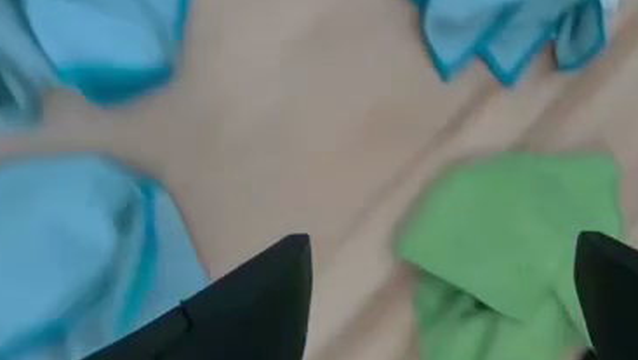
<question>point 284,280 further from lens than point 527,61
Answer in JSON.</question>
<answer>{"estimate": false}</answer>
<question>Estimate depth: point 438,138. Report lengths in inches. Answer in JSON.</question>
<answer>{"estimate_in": 14.9}</answer>
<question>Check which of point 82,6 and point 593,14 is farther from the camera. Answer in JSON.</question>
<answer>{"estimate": "point 593,14"}</answer>
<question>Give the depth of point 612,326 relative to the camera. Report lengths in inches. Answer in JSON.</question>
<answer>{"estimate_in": 3.4}</answer>
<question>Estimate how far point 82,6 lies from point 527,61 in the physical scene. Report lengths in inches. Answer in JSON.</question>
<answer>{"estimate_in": 11.1}</answer>
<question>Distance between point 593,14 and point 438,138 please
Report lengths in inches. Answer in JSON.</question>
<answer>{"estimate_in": 5.3}</answer>
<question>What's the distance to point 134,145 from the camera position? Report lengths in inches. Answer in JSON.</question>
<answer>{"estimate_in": 12.9}</answer>
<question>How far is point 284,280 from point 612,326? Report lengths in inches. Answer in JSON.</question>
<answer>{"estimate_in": 2.1}</answer>
